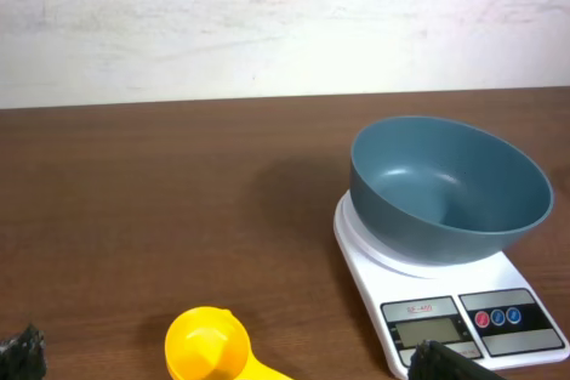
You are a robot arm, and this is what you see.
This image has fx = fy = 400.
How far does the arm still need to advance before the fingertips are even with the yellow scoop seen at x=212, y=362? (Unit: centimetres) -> About 16.3 centimetres
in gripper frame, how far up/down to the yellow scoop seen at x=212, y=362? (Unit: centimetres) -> 17.0 centimetres down
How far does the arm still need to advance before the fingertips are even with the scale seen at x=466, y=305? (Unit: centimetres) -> About 20.3 centimetres
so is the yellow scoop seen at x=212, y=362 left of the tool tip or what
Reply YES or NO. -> YES
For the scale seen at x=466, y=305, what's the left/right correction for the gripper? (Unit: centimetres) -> 20.3 centimetres right
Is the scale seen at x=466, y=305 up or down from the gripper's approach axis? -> Down
